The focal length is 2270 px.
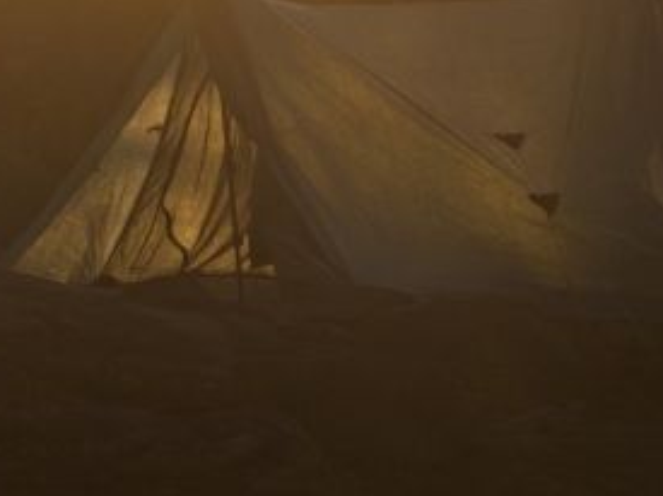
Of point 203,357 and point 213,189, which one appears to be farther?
point 213,189

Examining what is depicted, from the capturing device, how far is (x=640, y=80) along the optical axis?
584 inches

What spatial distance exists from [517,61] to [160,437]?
5.86m

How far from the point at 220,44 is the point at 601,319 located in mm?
2770

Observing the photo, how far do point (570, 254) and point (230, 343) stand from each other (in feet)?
7.49

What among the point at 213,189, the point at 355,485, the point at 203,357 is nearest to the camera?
the point at 355,485

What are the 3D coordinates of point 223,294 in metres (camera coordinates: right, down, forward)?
(-0.66, 0.29, 13.91)

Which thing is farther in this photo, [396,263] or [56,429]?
[396,263]

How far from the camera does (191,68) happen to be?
14.8 metres

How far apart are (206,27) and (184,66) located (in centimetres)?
135

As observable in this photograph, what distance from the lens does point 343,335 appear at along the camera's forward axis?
12409 mm

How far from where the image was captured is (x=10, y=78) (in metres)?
25.1

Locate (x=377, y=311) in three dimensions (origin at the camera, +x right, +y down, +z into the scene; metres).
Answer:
(0.26, 0.36, 12.65)

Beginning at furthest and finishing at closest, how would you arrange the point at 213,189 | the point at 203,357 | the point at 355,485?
the point at 213,189 > the point at 203,357 > the point at 355,485

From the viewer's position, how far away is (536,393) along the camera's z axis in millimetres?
11590

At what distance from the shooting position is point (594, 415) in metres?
11.1

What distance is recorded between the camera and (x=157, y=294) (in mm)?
14102

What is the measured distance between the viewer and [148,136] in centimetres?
1494

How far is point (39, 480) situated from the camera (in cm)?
870

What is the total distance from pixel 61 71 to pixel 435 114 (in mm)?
12366

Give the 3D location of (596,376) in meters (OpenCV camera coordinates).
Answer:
(1.40, 0.68, 12.01)

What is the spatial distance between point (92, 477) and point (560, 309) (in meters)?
4.88

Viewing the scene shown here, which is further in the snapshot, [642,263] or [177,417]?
[642,263]
